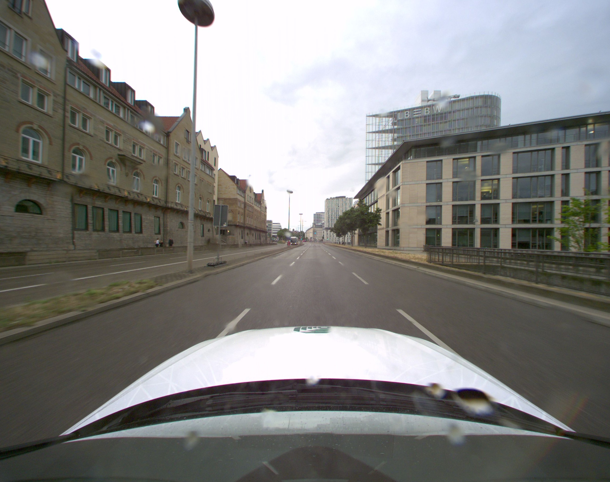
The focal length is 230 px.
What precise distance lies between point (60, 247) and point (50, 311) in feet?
66.6

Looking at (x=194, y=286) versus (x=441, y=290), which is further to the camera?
(x=194, y=286)

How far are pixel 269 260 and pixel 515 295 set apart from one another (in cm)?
1466

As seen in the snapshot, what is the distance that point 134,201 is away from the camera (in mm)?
25774

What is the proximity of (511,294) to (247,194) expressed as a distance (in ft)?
226

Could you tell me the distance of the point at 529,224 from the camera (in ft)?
106

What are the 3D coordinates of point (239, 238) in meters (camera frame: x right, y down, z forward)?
(-19.19, -0.34, 63.04)

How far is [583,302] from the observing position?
4.76 metres

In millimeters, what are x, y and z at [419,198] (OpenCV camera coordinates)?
(18129, -6660, 37738)

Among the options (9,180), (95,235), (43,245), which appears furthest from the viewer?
(95,235)

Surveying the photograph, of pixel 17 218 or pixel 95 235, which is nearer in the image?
pixel 17 218

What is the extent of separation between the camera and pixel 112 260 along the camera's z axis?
60.2 feet

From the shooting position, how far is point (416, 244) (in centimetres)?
3779

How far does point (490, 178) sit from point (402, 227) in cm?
1418

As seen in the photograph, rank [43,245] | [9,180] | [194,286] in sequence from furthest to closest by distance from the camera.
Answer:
1. [43,245]
2. [9,180]
3. [194,286]

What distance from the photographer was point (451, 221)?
35959mm

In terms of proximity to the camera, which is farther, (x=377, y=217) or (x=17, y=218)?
(x=377, y=217)

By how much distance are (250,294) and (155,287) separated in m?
3.13

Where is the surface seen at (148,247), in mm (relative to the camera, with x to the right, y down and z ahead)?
(-19815, 912, 28144)

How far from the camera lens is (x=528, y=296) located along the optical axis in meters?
5.46

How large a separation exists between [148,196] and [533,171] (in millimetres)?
52284

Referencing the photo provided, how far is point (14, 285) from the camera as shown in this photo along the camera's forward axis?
26.5 feet

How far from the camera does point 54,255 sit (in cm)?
1474
